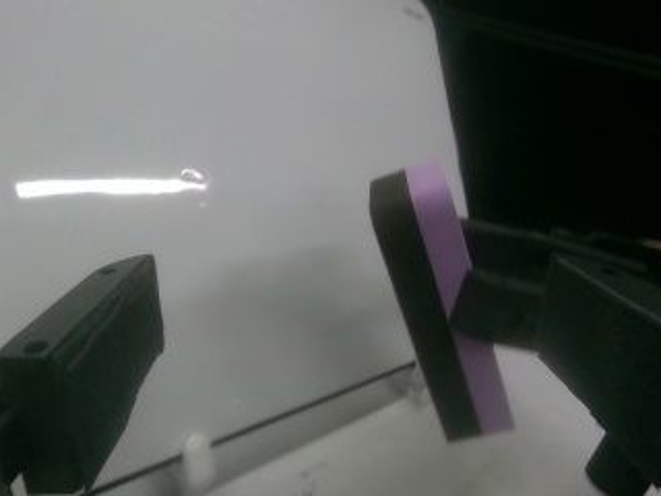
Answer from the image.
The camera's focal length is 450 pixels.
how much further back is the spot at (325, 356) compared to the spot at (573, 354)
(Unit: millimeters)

The spot at (325, 356) sits 163 millimeters further back.

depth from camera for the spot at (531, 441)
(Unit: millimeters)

About 321 millimeters from the camera.

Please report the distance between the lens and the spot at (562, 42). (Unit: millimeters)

Approximately 523 millimeters.

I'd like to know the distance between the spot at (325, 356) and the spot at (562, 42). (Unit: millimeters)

roughly 480 millimeters

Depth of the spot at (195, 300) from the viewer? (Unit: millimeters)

Roughly 204 millimeters from the viewpoint.

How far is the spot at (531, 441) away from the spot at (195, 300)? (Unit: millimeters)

It's about 260 millimeters.

